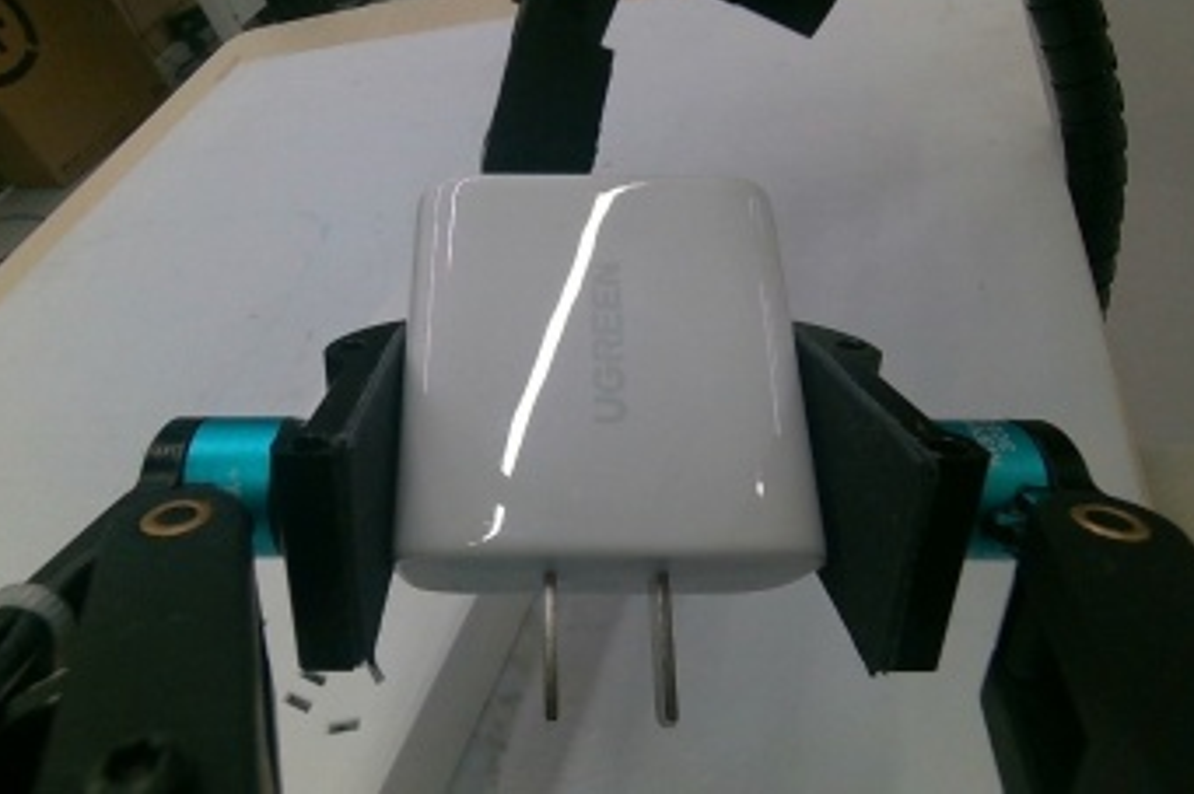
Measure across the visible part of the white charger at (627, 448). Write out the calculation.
Real size ≈ 4.7 cm
Edges: (402, 444), (808, 453)
Apparent size = √((808 - 402)² + (453 - 444)²) = 406 px
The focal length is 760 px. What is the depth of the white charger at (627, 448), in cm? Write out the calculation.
Distance from the camera = focal length × real size / apparent size = 760 × 4.7 / 406 = 8.8 cm
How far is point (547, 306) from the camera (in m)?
0.093
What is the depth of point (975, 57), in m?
0.318
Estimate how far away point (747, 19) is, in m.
0.394
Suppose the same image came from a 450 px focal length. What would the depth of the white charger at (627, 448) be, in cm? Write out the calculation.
Distance from the camera = focal length × real size / apparent size = 450 × 4.7 / 406 = 5.2 cm
